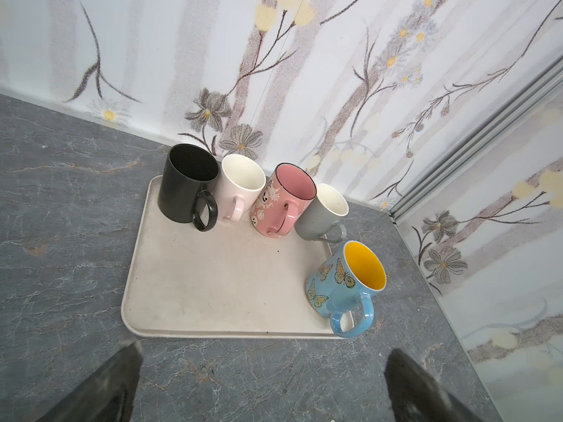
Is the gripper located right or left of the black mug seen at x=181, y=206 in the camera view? right
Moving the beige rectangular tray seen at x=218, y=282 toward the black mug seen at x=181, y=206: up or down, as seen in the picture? up
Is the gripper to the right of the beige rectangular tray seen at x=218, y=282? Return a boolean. true
